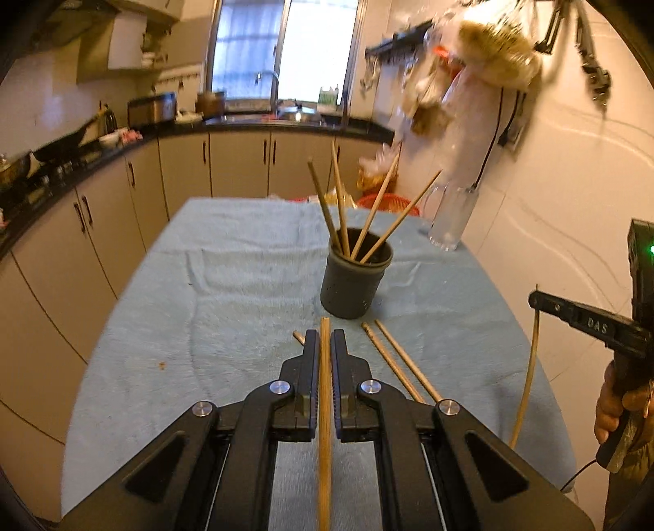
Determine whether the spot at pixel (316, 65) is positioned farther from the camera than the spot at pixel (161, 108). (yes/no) Yes.
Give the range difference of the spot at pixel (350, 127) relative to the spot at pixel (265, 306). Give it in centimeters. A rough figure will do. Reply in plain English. I'd say 108 centimetres.
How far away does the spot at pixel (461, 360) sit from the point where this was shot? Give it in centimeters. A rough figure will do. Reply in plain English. I'd say 31 centimetres.
